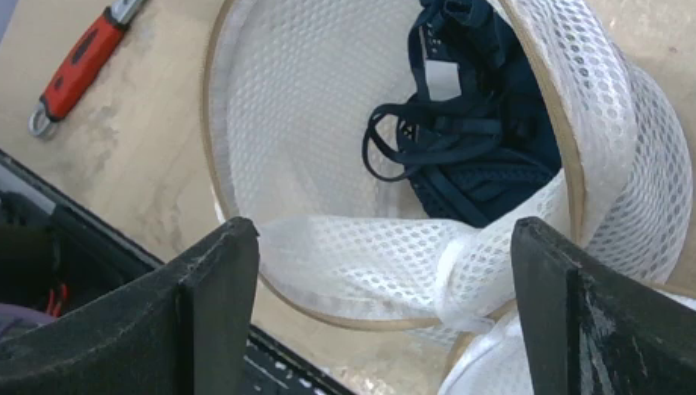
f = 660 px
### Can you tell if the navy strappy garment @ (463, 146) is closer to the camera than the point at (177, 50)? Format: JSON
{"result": true}

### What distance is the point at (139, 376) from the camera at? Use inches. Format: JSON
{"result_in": 3.3}

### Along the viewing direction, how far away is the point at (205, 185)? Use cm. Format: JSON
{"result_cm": 46.9}

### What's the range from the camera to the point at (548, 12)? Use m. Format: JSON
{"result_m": 0.213}

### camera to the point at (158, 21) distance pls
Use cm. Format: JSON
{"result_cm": 53.7}

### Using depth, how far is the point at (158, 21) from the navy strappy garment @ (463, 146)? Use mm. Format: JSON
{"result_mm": 329}

